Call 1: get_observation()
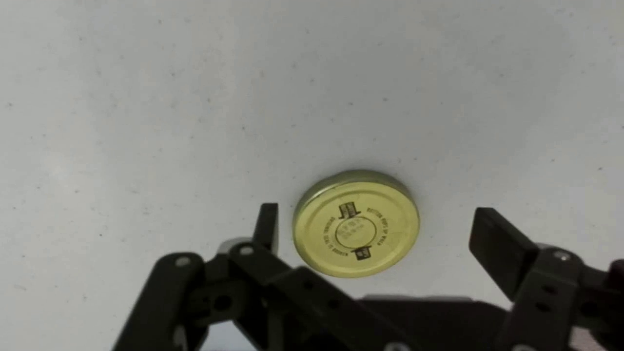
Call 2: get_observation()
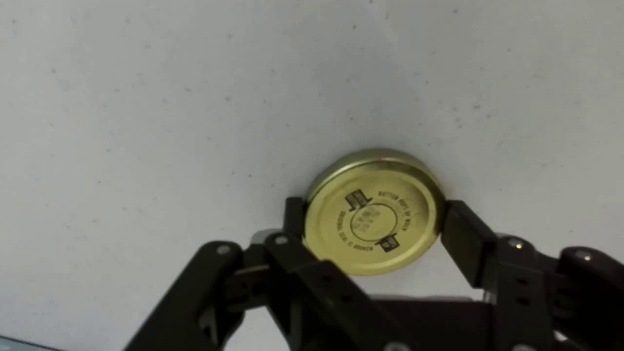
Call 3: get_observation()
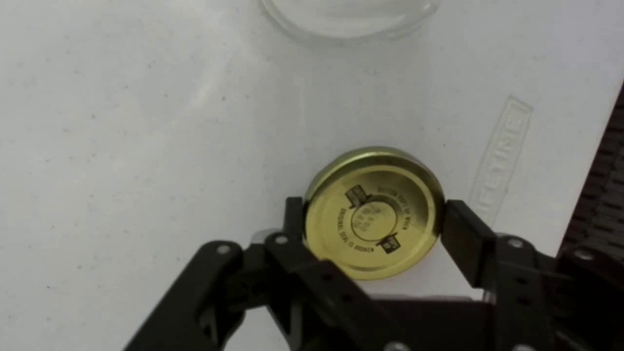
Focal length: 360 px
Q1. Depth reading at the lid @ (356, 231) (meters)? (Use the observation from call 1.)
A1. roughly 0.186 m

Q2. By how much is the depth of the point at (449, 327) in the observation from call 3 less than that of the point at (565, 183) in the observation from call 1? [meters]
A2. 0.103 m

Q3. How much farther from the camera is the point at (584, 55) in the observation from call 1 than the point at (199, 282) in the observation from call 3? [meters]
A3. 0.057 m

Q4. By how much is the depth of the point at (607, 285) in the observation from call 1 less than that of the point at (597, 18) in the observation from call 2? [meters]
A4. 0.021 m

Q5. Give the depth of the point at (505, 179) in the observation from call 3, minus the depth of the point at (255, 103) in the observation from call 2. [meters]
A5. 0.043 m

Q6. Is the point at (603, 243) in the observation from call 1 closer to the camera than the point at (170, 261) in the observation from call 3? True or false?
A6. false

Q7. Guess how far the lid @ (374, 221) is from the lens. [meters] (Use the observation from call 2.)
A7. roughly 0.161 m

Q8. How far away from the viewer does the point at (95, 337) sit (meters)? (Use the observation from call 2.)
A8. roughly 0.208 m

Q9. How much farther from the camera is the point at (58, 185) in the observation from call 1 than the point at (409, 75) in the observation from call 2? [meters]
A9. 0.031 m

